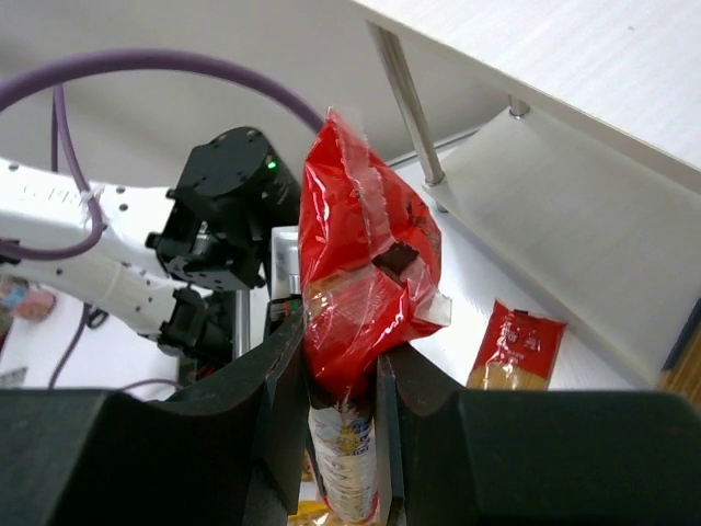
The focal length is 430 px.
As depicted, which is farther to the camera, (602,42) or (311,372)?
(602,42)

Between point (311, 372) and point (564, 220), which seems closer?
point (311, 372)

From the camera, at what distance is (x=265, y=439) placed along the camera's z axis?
7.2 centimetres

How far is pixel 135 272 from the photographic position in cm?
53.2

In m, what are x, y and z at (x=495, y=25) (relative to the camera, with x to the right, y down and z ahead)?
(0.094, -0.162, 0.295)

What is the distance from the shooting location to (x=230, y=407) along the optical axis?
6.2 centimetres

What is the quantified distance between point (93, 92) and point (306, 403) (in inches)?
26.75

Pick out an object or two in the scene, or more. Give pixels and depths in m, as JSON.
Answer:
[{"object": "thin rod leg", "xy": [412, 111], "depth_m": 0.505}]

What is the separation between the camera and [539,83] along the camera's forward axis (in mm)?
255

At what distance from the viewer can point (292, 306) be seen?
0.251 m

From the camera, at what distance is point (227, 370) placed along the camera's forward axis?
0.289 feet

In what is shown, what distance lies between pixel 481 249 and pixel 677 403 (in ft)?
1.967

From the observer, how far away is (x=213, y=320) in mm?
706

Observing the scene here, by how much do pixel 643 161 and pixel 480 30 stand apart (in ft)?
0.491

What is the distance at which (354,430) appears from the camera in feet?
0.400

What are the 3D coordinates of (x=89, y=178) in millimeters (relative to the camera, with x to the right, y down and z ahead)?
(-471, -142, 740)

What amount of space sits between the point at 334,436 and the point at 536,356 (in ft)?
1.408

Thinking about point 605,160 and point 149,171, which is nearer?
point 605,160
